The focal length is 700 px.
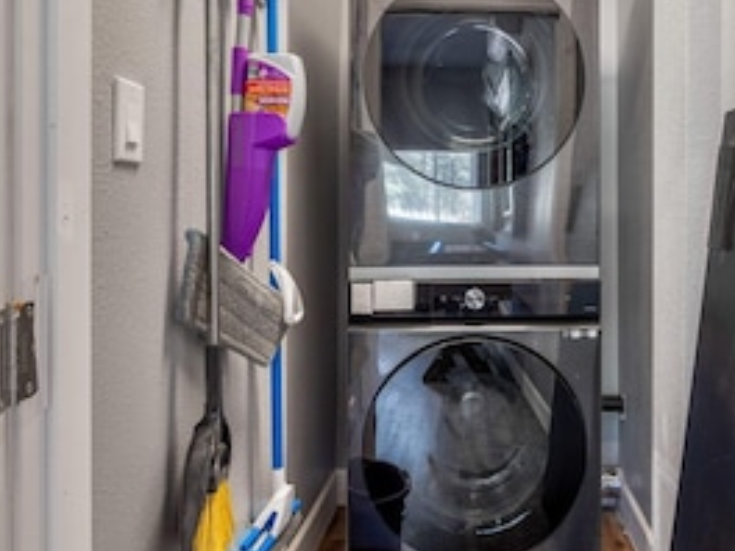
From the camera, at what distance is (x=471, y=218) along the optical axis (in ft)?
6.65

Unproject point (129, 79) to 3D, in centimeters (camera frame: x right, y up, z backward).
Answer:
(-32, 28, -105)

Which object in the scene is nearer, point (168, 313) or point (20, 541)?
point (20, 541)

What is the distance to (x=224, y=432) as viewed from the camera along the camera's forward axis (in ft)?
4.27

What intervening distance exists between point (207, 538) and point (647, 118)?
1.81m

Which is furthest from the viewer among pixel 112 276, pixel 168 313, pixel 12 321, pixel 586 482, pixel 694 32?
pixel 586 482

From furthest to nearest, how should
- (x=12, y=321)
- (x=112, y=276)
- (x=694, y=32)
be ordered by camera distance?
(x=694, y=32)
(x=112, y=276)
(x=12, y=321)

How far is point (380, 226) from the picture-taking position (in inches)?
81.8

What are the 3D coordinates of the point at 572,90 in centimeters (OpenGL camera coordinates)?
(62, 55, -195)

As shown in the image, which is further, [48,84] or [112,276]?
[112,276]

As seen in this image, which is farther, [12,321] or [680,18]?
[680,18]

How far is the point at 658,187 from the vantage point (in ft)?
5.43

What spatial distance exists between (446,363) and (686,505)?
79 cm

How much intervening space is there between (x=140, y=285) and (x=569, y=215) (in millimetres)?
1285

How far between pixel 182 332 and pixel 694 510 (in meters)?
1.02

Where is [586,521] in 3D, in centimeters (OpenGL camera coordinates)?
(64, -70, -194)

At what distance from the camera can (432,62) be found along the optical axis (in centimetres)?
204

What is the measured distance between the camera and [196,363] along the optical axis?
1.32m

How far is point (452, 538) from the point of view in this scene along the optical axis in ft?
6.58

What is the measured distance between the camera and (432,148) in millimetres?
2040

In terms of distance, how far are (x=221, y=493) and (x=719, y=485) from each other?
0.88 metres

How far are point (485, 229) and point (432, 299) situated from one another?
257 millimetres

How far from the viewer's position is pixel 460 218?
2032 mm
